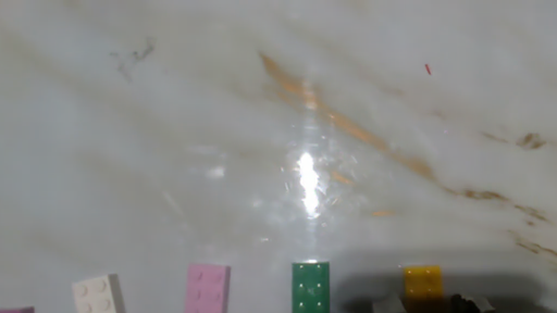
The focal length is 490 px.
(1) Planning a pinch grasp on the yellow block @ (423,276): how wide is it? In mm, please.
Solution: Around 16 mm, I'd say.
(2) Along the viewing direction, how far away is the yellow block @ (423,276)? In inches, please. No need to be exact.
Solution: Estimated at 9 in.
